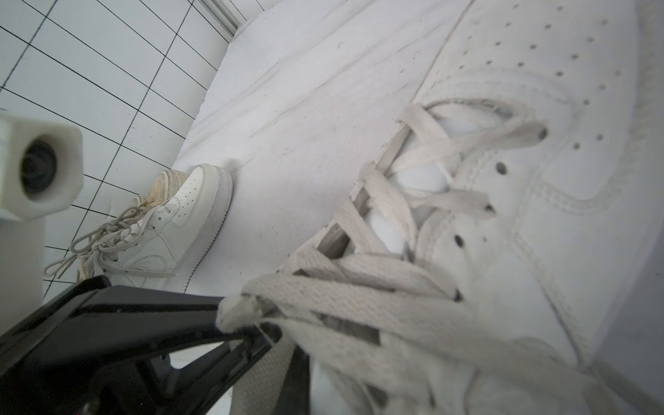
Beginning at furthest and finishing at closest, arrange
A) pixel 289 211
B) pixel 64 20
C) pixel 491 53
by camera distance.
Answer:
1. pixel 64 20
2. pixel 289 211
3. pixel 491 53

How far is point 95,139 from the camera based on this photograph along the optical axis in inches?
18.65

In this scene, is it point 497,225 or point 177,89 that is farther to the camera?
point 177,89

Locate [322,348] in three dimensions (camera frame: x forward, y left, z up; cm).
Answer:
(6.1, 0.3, -3.3)

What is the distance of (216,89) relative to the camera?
56.1 centimetres

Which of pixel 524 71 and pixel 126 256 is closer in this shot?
pixel 524 71

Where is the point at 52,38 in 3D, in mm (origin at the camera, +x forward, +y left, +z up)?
(405, 509, 286)

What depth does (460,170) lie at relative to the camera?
0.255 ft

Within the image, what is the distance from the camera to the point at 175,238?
318 millimetres

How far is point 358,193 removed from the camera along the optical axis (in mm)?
92

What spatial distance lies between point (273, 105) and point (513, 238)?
38.4cm

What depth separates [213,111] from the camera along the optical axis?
521 mm

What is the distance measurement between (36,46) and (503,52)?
0.692 metres

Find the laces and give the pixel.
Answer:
(356, 289)

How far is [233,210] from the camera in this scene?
34.6 centimetres

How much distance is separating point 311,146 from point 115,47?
1.697ft

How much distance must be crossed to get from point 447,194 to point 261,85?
0.444 meters

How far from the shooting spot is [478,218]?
0.242 feet
